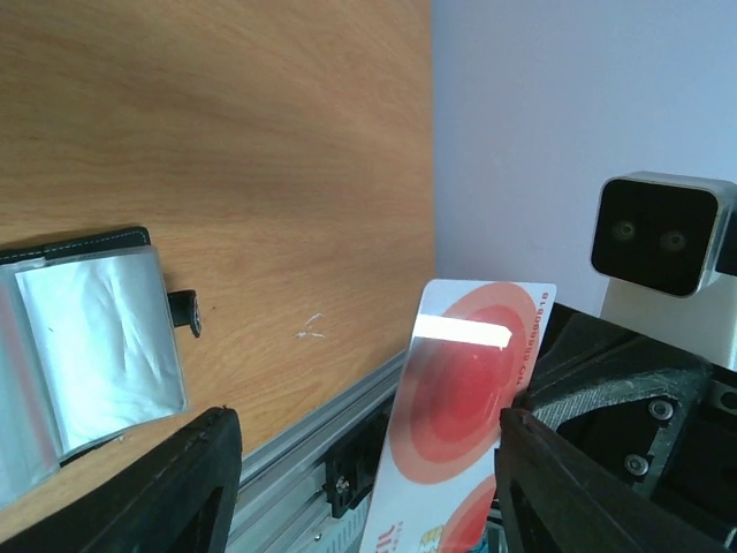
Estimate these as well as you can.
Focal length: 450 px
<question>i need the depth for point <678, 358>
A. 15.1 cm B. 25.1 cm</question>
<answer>A.</answer>
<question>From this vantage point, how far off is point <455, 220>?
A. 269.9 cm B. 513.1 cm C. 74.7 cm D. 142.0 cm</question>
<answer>C.</answer>
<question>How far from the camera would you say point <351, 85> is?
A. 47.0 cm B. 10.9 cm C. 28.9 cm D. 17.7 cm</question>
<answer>A.</answer>
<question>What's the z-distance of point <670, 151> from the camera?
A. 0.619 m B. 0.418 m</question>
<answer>A.</answer>
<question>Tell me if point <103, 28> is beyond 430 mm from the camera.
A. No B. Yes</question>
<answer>A.</answer>
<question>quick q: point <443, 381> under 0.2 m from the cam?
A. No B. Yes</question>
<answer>B.</answer>
